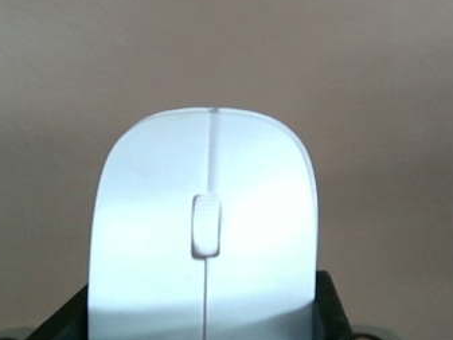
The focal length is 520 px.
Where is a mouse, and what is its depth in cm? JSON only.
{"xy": [204, 230], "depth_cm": 12.1}
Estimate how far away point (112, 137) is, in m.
0.308
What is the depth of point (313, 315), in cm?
13.9
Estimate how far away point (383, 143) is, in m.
0.305
